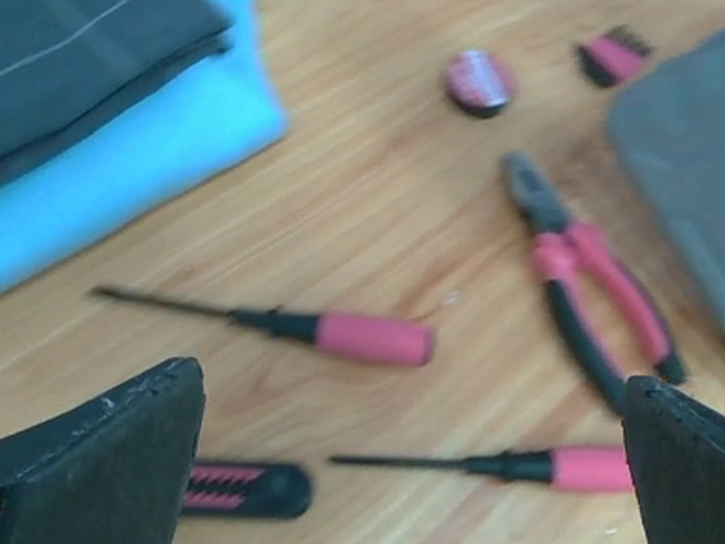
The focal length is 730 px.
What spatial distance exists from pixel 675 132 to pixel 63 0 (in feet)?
0.973

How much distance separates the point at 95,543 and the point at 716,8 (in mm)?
581

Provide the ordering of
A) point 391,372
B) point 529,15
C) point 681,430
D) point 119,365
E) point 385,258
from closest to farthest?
point 681,430 → point 119,365 → point 391,372 → point 385,258 → point 529,15

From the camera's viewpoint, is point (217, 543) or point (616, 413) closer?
point (217, 543)

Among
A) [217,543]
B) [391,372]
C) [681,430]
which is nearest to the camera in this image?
[681,430]

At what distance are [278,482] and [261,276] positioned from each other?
10.6 centimetres

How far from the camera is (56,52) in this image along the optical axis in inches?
13.69

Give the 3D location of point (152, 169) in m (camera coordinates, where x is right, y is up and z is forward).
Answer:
(-0.099, 0.049, 0.352)

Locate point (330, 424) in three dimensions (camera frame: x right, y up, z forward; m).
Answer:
(-0.015, -0.073, 0.344)

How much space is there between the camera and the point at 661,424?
12.1 cm

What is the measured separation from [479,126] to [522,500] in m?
0.221

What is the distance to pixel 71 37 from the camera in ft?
1.157

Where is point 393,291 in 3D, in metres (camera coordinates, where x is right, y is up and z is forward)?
(0.017, -0.010, 0.380)

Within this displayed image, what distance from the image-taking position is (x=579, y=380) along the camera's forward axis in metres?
0.379

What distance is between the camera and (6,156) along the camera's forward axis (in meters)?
0.324

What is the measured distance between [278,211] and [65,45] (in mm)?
126

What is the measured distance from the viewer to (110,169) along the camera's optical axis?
13.59 inches

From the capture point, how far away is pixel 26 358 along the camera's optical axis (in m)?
0.331

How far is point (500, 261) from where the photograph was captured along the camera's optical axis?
15.79 inches

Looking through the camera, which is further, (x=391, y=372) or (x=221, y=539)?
(x=391, y=372)

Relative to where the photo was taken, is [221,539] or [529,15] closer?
[221,539]

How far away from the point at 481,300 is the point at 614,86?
0.195m

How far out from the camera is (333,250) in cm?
38.4
